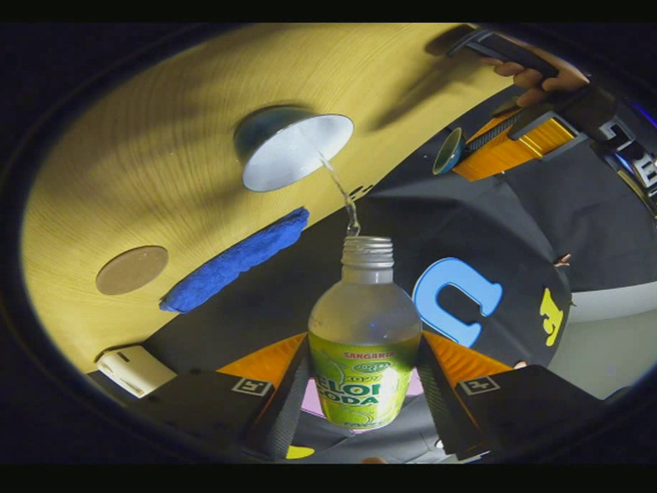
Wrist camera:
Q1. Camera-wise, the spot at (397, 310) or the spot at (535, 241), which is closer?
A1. the spot at (397, 310)

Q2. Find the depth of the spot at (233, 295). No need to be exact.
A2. 469 millimetres

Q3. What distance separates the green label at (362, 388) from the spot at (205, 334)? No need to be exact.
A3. 448 millimetres

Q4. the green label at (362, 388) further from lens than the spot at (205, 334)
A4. nope

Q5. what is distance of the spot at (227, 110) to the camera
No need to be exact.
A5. 89 millimetres

